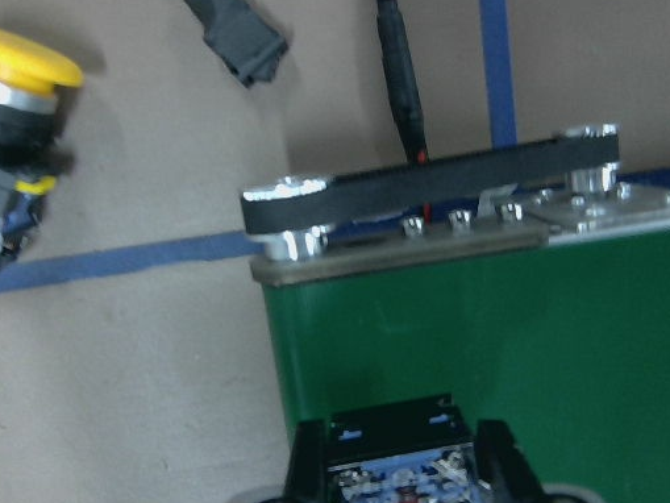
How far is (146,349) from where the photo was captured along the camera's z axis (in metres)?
0.240

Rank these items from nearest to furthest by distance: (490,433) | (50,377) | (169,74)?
(490,433) < (169,74) < (50,377)

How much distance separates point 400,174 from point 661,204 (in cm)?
7.9

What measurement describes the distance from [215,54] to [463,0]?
0.093 m

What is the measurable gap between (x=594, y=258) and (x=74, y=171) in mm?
179

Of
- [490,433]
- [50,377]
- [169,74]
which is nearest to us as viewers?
[490,433]

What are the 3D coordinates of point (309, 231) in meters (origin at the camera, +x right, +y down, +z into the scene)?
(-0.007, -0.005, 0.163)

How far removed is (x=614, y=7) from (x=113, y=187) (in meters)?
0.199

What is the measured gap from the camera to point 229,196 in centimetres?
23.0

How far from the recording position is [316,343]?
0.168 meters

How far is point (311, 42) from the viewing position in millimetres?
220

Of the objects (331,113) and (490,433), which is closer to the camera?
(490,433)

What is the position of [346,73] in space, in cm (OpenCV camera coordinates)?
(0.4, -6.6, 22.3)

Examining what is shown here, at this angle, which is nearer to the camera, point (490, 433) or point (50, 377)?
point (490, 433)

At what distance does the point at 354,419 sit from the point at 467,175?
0.076m

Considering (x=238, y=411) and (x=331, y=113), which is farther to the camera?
(x=238, y=411)

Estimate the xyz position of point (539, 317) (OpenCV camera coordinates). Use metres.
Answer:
(0.058, 0.019, 0.172)

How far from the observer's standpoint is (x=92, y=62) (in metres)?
0.217

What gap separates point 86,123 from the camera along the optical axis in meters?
0.222

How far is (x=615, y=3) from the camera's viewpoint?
22.5cm

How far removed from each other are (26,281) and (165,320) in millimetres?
52

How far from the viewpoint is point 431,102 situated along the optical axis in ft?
0.743

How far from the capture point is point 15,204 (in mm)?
202
